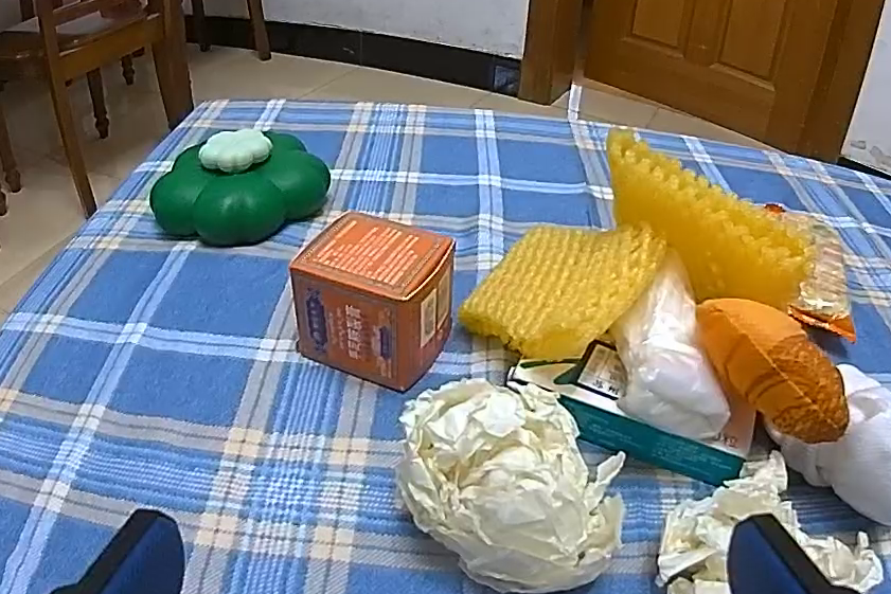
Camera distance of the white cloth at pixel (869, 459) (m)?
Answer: 0.178 meters
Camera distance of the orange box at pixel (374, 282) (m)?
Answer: 0.223 meters
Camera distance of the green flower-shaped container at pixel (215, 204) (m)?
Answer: 0.299 meters
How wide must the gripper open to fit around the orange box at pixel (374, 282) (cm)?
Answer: 6.5 centimeters
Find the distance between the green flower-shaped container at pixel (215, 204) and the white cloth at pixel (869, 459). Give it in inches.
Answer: 11.7 inches
